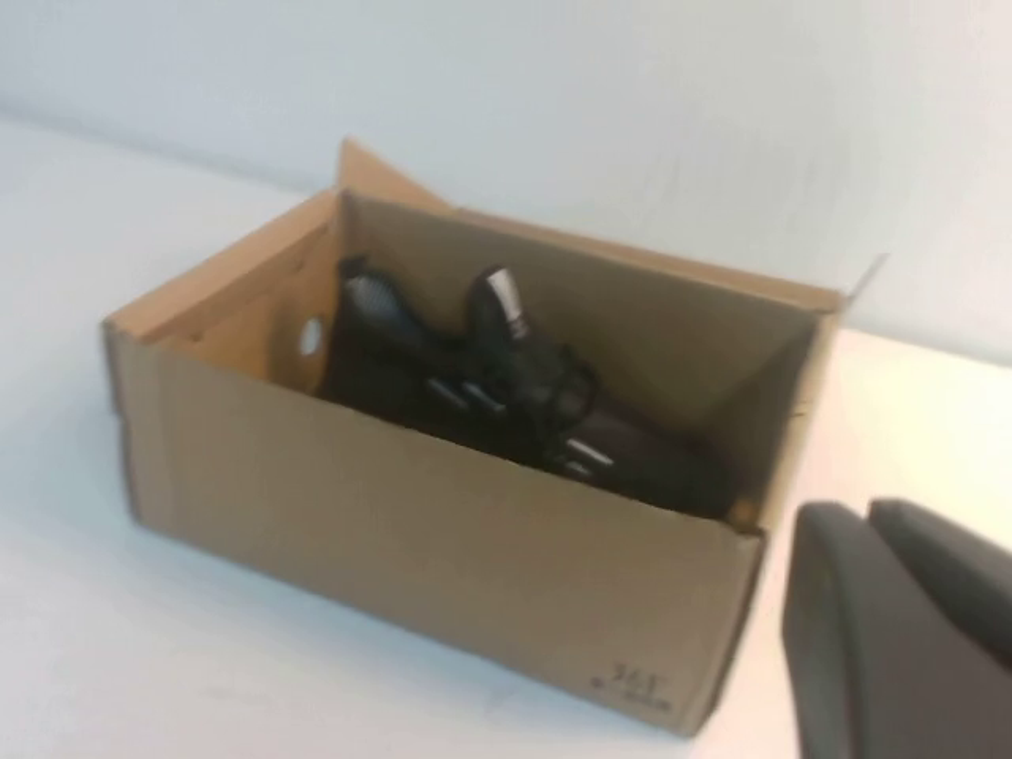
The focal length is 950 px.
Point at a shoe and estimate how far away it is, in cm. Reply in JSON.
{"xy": [498, 388], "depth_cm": 51.4}
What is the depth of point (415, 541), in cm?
42.3
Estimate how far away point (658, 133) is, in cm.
72.2
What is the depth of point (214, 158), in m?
0.942
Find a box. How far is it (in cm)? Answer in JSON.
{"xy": [397, 530], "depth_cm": 42.5}
